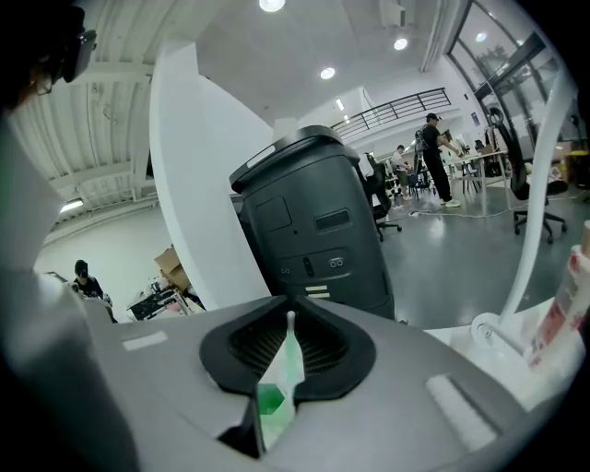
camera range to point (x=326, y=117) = 462.8 centimeters
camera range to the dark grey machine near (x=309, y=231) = 52.1 centimeters
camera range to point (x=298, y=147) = 43.5 centimeters
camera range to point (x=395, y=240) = 173.6 centimeters
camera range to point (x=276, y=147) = 42.2 centimeters
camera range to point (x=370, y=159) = 154.3 centimeters
